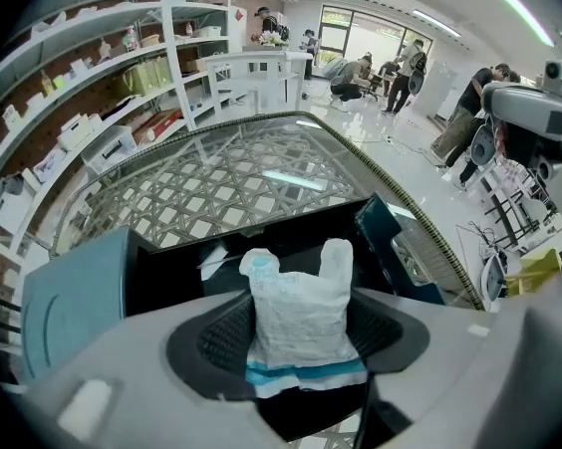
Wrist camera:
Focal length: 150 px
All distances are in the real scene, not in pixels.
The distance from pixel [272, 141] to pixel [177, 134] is 199.3 centimetres.
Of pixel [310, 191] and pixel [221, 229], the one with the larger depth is pixel [310, 191].
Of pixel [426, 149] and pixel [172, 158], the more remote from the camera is pixel [426, 149].
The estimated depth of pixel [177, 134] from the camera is 150.1 centimetres.
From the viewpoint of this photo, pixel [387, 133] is 165.1 centimetres away.
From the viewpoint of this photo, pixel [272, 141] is 26.0 centimetres away.
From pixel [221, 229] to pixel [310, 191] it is 12.6 centimetres.
